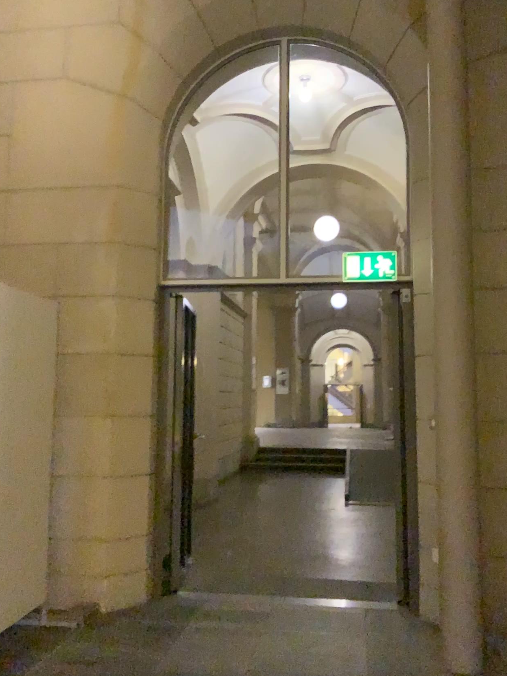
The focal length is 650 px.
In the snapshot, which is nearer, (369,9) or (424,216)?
(424,216)

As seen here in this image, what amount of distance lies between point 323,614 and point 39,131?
3.75 meters

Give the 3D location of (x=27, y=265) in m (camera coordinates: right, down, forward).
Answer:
(-1.55, -0.50, 4.50)

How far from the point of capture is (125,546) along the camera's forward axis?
4.30m

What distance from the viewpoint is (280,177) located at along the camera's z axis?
4621 millimetres

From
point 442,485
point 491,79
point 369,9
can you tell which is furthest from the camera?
point 369,9

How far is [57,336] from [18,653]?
1.86m

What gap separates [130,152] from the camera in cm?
452

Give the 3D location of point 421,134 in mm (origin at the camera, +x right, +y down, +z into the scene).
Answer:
(1084, -1314, 4161)

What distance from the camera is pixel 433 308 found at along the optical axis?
3508mm

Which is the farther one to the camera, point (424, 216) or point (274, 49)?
point (274, 49)

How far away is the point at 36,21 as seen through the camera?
184 inches

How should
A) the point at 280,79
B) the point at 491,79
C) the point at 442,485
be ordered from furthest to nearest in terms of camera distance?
1. the point at 280,79
2. the point at 491,79
3. the point at 442,485

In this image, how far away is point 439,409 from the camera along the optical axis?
337cm

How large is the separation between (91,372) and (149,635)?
1649 millimetres

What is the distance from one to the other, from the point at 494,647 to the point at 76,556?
2536 mm

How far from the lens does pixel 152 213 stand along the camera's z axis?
453 centimetres

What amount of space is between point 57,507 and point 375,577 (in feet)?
7.73

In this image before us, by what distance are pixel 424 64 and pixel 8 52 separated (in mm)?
2957

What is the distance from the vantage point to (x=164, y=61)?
456cm

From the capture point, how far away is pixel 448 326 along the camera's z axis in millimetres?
3366

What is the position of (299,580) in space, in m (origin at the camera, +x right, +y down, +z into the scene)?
(0.33, 1.76, 4.77)

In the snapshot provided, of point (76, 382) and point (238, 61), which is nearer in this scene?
point (76, 382)
